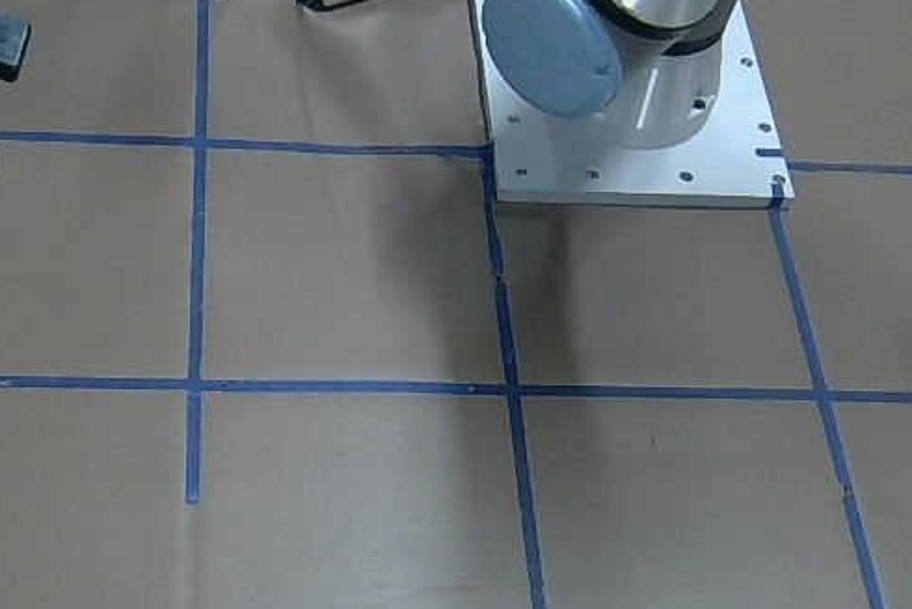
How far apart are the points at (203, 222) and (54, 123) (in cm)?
16.8
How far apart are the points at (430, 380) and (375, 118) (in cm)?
26.7
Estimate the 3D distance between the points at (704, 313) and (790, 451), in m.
0.136
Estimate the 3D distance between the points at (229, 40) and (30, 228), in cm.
27.3
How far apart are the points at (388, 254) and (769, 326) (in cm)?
30.8
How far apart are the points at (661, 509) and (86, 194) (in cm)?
51.5
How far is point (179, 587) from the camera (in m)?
0.887
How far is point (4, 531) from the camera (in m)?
0.903
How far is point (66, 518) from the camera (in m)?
0.910
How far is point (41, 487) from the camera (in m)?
0.924
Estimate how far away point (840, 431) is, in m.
0.977
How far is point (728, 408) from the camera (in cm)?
98.5
